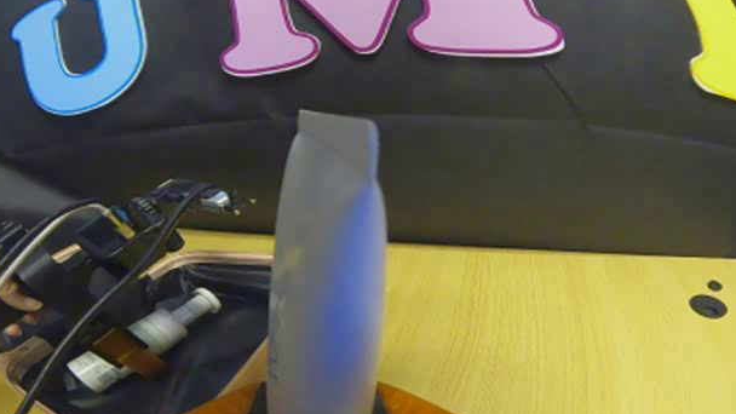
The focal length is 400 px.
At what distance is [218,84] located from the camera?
1.407ft

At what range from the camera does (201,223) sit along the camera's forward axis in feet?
1.934

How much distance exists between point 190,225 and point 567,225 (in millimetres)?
579

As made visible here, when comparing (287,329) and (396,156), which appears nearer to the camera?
(287,329)

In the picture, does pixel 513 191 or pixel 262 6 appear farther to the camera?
pixel 513 191

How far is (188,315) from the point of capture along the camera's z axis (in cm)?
35.8

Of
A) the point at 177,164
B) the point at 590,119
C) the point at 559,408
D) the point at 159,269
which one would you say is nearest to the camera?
the point at 559,408

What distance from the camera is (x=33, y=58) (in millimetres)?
413

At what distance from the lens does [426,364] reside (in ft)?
1.037

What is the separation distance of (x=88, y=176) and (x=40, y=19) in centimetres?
34.9

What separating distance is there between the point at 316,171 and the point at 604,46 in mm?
391

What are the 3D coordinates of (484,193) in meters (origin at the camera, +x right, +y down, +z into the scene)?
(0.139, -0.021, 0.444)

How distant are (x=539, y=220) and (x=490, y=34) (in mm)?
253

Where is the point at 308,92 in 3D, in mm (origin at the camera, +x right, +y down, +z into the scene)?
(-64, -148, 416)

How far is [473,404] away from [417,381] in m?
0.056

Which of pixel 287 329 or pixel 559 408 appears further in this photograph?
pixel 559 408

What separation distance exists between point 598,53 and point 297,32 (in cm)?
32.2

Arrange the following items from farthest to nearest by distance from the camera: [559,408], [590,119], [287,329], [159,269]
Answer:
1. [159,269]
2. [590,119]
3. [559,408]
4. [287,329]

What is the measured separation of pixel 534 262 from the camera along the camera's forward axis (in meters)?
0.458

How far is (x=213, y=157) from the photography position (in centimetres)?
49.7

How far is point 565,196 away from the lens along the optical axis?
16.43 inches

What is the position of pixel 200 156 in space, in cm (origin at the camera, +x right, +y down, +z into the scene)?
(-23.1, -8.5, 49.9)

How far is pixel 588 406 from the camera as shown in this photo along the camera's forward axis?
24.4cm
